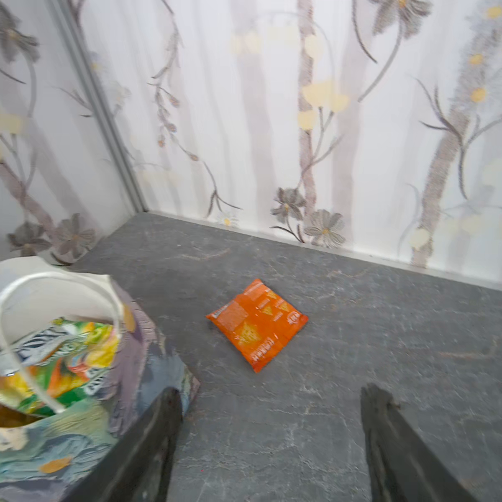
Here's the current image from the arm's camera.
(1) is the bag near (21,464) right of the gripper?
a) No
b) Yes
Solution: a)
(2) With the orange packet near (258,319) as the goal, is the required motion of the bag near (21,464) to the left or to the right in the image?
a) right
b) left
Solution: a)
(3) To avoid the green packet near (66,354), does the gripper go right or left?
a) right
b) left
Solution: a)
